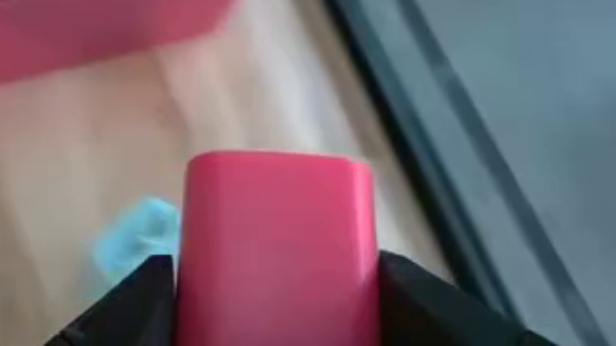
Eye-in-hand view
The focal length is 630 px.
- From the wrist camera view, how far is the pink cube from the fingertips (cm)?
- 1.7 centimetres
